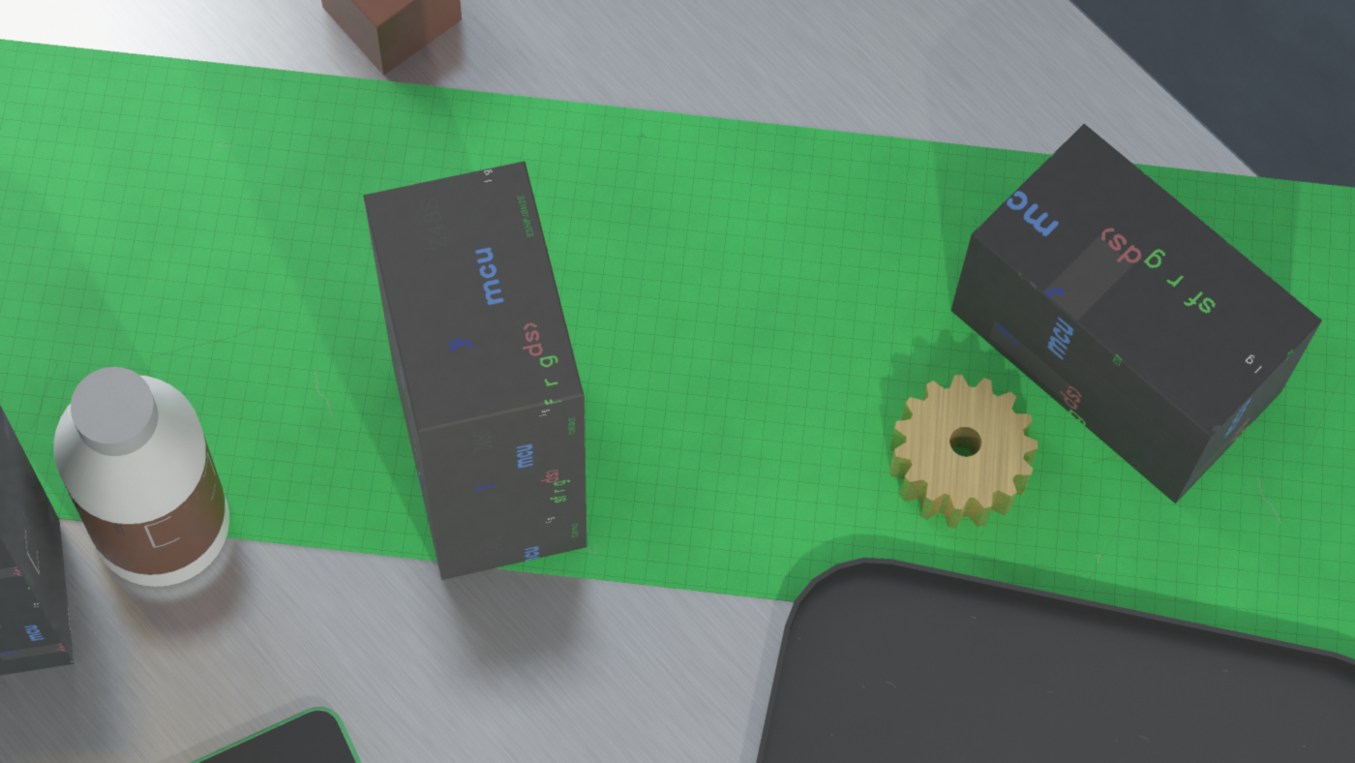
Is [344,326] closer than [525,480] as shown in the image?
No

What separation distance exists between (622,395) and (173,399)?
199mm

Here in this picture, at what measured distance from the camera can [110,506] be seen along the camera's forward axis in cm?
110.9

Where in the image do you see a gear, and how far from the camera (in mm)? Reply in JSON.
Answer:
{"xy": [969, 430], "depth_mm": 1204}

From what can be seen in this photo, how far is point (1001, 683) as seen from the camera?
118.3 cm

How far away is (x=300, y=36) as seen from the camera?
4.226ft

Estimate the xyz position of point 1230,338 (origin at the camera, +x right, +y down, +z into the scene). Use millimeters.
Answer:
(215, -17, 1159)

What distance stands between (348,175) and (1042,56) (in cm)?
30.4

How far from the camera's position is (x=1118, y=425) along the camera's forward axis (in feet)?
3.940

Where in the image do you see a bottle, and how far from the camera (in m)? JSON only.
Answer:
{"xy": [141, 477], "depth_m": 1.102}

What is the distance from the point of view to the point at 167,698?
3.861ft

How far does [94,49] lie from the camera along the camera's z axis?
4.206 feet

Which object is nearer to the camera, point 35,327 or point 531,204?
point 531,204

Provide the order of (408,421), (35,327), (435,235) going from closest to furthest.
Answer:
1. (435,235)
2. (408,421)
3. (35,327)

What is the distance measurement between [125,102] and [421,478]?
0.797 feet

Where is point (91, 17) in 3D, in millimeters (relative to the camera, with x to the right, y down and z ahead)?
(-253, -157, 1289)

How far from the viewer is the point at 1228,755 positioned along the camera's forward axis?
1174mm

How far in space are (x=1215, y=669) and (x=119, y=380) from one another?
0.444 meters

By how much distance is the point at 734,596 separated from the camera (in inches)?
47.16
